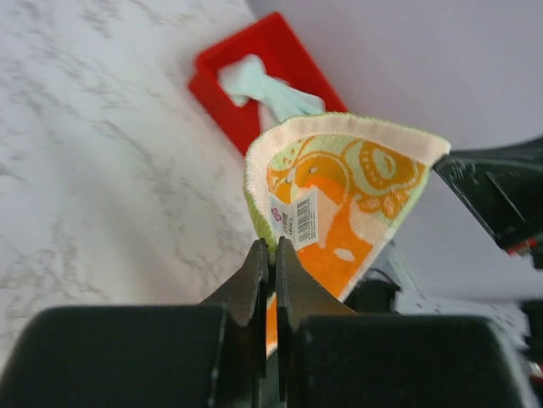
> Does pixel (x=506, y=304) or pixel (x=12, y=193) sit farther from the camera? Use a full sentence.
Between pixel (x=506, y=304) and pixel (x=12, y=193), the greater distance from the camera belongs to pixel (x=506, y=304).
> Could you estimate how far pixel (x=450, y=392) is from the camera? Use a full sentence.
The distance from the camera to pixel (x=450, y=392) is 1.2 in.
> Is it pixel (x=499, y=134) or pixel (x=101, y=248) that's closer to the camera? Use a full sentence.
Comparing pixel (x=499, y=134) with pixel (x=101, y=248), the nearer to the camera is pixel (x=101, y=248).
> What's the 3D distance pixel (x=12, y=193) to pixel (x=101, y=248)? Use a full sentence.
The straight-line distance between pixel (x=12, y=193) and pixel (x=101, y=248) is 4.7 in.
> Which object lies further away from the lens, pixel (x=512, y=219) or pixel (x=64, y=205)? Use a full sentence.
Of pixel (x=512, y=219) and pixel (x=64, y=205), the one farther from the camera is pixel (x=64, y=205).
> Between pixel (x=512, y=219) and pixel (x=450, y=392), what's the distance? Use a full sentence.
A straight line from pixel (x=512, y=219) to pixel (x=450, y=392) would be 10.1 in long.
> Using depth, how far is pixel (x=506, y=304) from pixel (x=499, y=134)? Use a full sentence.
The straight-line distance between pixel (x=506, y=304) and pixel (x=499, y=134) is 16.1 in.
